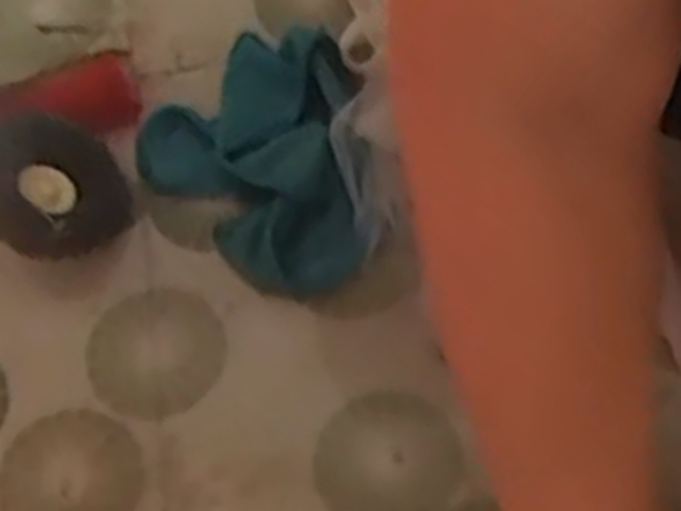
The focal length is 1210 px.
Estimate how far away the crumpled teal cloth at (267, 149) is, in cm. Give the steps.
Edge pixels: (295, 28), (295, 301)
Real size ≈ 15.2 cm
Size in pixels = 301 - 28 = 273 px
Distance from the camera = focal length · real size / size in pixels = 1210 · 15.2 / 273 = 67.4 cm
